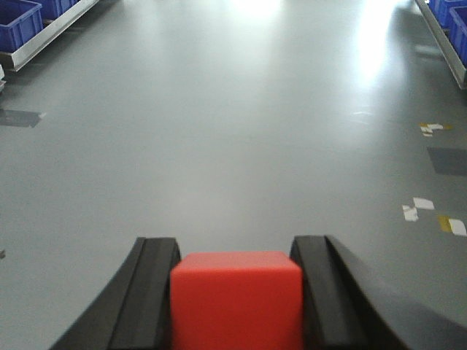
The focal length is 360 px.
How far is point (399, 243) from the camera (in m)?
1.265
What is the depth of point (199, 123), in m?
1.814
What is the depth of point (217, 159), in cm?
161.1
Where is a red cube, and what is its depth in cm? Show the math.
Position in the image: (237, 300)
Endpoints: (171, 300), (302, 300)
Apparent size = 302 − 171 = 131 px
Real size ≈ 3.5 cm
Depth = focal length × real size / apparent size = 360 × 3.5 / 131 = 9.6 cm
